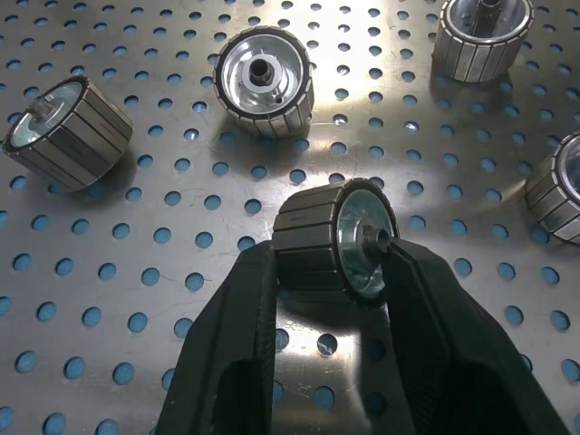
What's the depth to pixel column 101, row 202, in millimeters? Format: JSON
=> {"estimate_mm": 130}
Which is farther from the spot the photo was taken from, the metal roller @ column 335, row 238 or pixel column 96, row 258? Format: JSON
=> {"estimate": "pixel column 96, row 258"}
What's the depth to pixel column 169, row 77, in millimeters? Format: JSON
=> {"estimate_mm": 159}
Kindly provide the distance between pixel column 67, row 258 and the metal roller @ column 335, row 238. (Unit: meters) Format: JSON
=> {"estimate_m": 0.092}
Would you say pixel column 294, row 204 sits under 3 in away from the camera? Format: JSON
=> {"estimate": false}
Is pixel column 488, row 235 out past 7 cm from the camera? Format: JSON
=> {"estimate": true}
